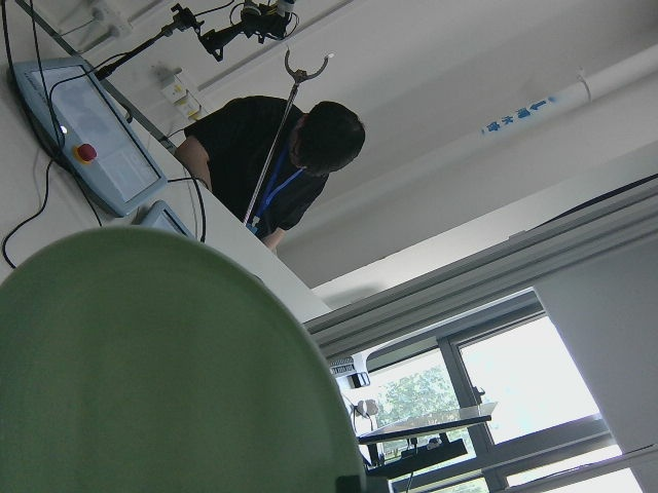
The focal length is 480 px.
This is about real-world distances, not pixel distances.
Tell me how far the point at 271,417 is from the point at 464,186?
7.937 feet

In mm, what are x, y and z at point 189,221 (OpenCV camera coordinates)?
(-324, -65, 1110)

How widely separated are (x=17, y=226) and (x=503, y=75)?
8.229 feet

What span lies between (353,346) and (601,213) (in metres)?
0.29

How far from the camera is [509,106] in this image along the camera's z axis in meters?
2.58

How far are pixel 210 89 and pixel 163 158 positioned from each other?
1421 millimetres

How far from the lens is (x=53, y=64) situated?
85.6 centimetres

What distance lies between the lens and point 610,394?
235.7 cm

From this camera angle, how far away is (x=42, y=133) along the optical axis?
31.15 inches

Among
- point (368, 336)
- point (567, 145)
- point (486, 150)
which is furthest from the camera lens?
point (486, 150)

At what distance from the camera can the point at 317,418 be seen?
189 mm

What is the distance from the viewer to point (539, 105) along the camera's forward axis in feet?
7.70

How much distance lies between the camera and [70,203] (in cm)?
79.4

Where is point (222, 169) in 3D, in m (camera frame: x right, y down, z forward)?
(-0.336, -0.250, 1.502)

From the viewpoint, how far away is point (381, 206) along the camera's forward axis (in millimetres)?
2625

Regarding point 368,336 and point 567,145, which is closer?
point 368,336

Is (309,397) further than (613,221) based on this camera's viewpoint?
No

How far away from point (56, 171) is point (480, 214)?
78.41 inches

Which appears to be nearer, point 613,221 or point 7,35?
point 613,221

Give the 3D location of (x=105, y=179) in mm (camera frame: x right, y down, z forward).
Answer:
(-401, -126, 856)

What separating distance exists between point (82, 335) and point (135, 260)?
37 millimetres

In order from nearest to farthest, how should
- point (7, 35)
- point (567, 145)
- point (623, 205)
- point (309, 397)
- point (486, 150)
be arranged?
point (309, 397), point (623, 205), point (7, 35), point (567, 145), point (486, 150)

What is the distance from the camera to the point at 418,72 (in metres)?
2.50
